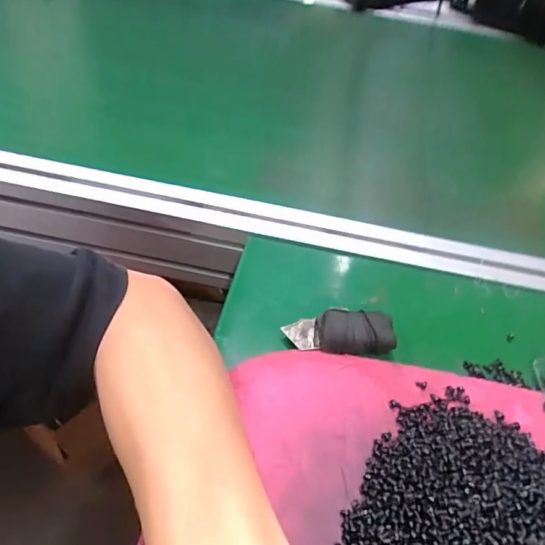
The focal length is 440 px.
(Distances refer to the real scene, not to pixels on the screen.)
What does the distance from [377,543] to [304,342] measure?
0.383ft

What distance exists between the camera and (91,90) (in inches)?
41.11

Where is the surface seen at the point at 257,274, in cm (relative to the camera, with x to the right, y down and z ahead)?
(-1.1, 0.2, 32.6)

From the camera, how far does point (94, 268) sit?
26.7 centimetres

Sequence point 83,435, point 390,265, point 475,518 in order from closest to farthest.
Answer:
point 475,518
point 390,265
point 83,435

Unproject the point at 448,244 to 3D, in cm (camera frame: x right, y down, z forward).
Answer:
(14.9, -2.4, 36.8)

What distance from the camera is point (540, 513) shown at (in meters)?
0.202

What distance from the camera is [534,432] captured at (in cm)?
25.2

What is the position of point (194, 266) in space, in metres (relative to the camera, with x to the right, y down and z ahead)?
(-0.073, -0.006, 0.408)

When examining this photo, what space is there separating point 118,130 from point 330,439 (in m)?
1.069

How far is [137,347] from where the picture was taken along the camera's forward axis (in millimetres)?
235

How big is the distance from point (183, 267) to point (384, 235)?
0.186 m

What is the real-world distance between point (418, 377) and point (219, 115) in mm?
763

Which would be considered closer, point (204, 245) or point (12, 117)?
point (204, 245)

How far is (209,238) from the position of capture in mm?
377

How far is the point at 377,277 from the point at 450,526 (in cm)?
18.1

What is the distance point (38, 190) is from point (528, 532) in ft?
1.346

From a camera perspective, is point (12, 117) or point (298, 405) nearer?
point (298, 405)

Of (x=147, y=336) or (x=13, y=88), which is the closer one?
(x=147, y=336)

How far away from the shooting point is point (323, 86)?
765 mm

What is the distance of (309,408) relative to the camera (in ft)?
0.820

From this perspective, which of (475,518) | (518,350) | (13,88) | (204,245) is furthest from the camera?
(13,88)

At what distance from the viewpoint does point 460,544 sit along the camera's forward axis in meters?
0.193
